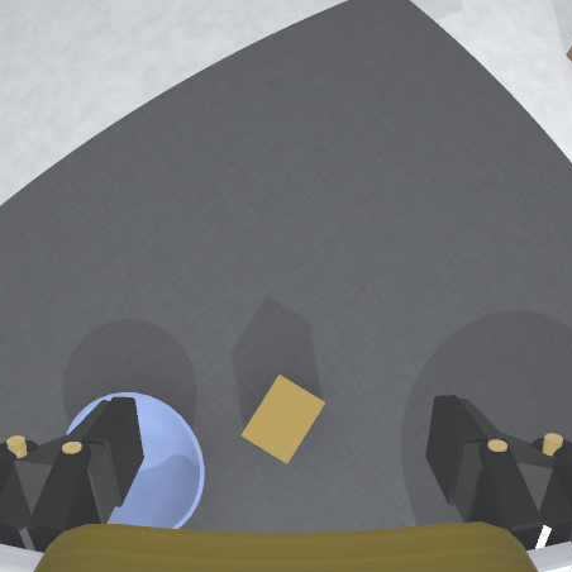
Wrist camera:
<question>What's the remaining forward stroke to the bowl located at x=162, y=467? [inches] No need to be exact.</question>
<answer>6 inches.</answer>
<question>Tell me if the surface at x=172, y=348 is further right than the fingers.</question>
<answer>No.</answer>
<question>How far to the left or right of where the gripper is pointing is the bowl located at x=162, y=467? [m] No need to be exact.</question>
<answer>0.09 metres left.</answer>
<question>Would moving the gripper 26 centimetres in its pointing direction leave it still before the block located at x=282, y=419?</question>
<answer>No.</answer>
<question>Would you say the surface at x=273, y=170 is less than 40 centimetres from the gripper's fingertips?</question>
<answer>Yes.</answer>
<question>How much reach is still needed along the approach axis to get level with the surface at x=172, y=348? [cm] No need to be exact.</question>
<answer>21 centimetres.</answer>
